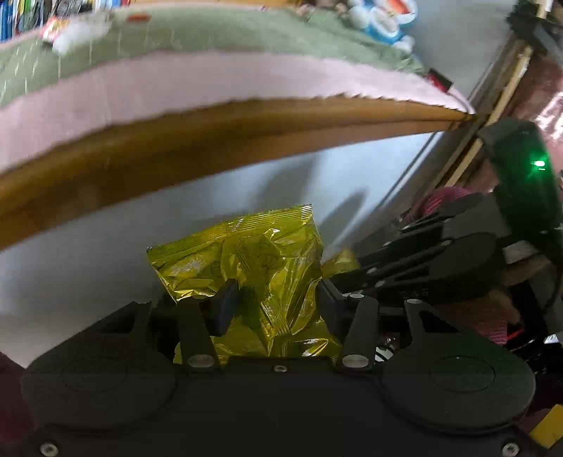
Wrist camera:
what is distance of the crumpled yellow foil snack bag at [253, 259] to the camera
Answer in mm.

149 millimeters

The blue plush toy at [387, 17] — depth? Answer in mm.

481 millimeters

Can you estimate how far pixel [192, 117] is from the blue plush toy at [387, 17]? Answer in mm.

661 millimeters

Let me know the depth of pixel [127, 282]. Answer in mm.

276 millimeters

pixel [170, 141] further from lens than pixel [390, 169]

no

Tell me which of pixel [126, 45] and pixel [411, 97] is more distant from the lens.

pixel [411, 97]

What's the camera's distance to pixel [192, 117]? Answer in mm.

141 millimeters

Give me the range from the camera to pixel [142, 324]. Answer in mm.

71 millimeters

